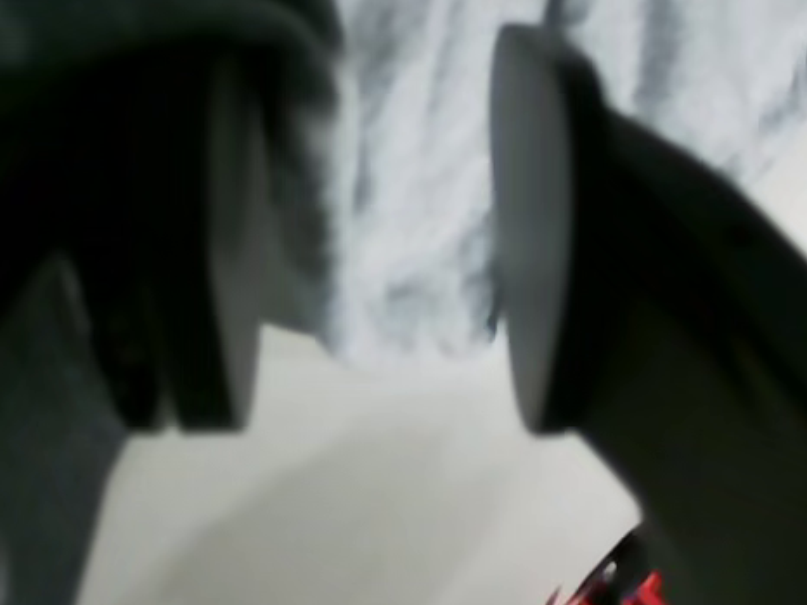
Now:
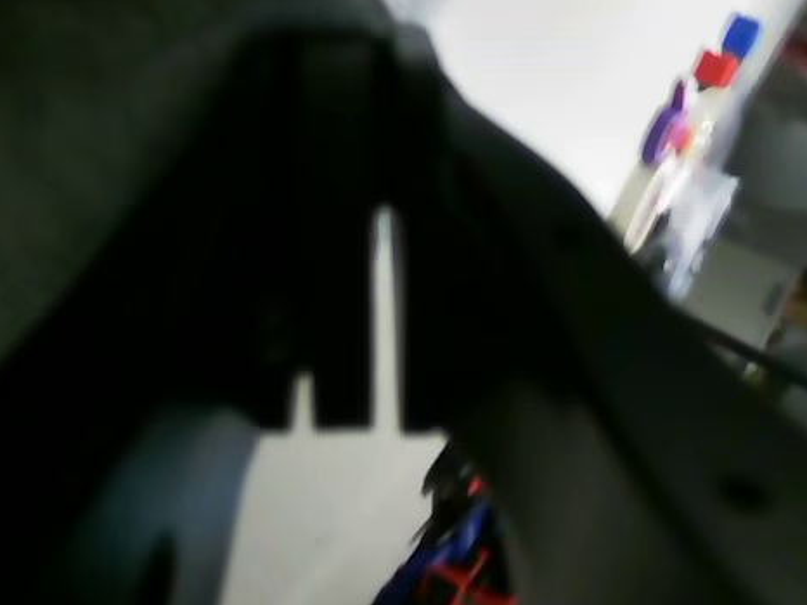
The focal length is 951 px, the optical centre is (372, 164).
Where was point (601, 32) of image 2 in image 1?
hidden
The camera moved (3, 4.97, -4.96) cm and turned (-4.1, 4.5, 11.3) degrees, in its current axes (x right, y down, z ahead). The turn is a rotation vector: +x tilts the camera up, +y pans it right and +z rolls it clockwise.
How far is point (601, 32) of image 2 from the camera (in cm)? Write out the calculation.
In image 1: hidden, so can't triangulate
Estimated depth ≈ 57.2 cm
